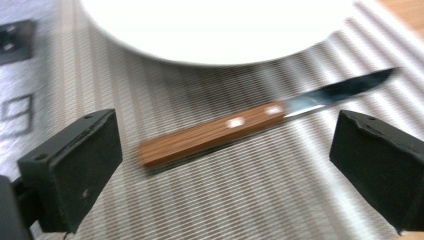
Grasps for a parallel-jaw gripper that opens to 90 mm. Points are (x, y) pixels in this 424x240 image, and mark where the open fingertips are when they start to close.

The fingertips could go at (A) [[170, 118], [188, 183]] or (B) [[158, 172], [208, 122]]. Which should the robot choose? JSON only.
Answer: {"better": "A", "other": "too_narrow"}

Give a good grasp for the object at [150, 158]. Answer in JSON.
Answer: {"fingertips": [[197, 120], [210, 163]]}

